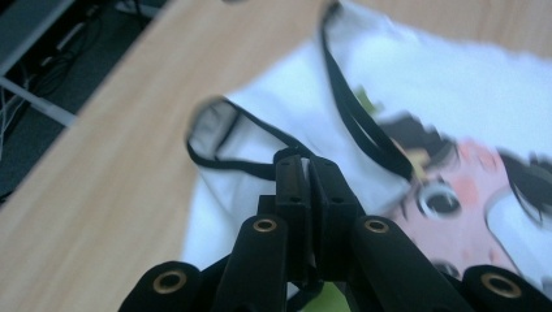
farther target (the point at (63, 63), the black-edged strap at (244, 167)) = the point at (63, 63)
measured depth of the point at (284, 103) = 0.246 m
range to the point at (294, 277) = 0.078 m
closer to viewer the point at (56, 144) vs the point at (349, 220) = the point at (349, 220)
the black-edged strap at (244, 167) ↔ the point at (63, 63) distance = 1.981 m
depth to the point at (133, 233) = 0.235 m
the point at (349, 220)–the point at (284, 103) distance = 0.182 m
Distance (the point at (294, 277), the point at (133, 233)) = 0.203 m
